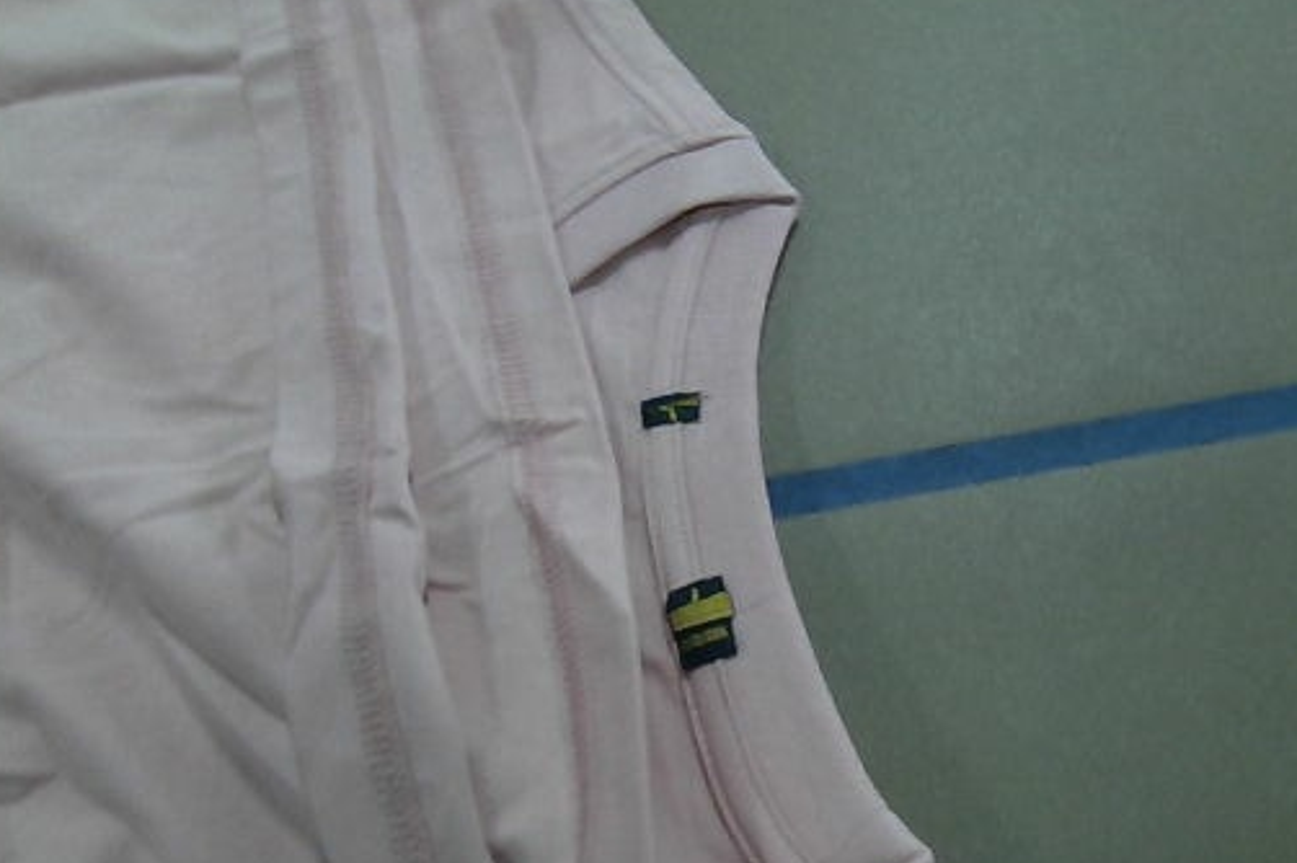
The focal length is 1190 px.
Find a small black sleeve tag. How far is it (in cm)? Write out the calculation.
Pixel: (701, 605)
Edge pixels: (693, 585), (714, 659)
Size in pixels = √((714 − 693)² + (659 − 585)²) = 77 px
Actual size ≈ 1.5 cm
Depth = focal length × actual size / size in pixels = 1190 × 1.5 / 77 = 23.2 cm
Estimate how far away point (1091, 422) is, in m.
0.24
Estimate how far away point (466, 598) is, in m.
0.22
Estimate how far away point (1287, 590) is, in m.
0.23
